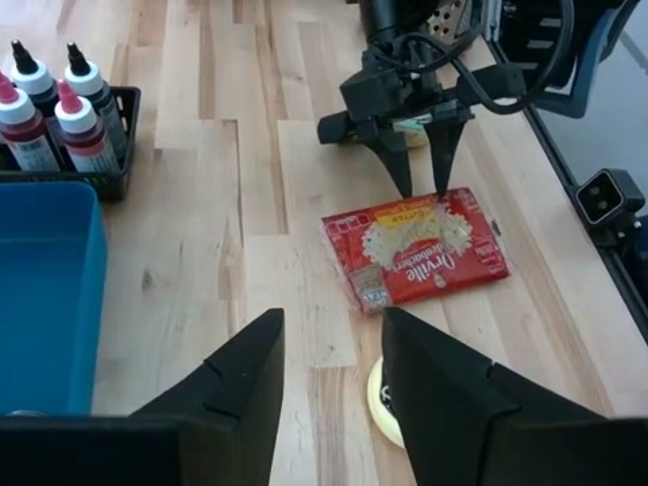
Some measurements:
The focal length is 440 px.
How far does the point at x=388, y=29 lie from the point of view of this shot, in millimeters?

Somewhere near 393 mm.

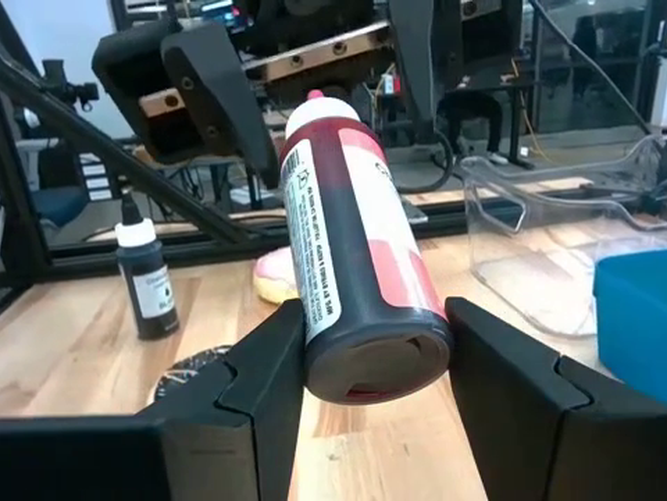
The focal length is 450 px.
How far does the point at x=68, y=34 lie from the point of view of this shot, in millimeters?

Somewhere near 3052 mm.

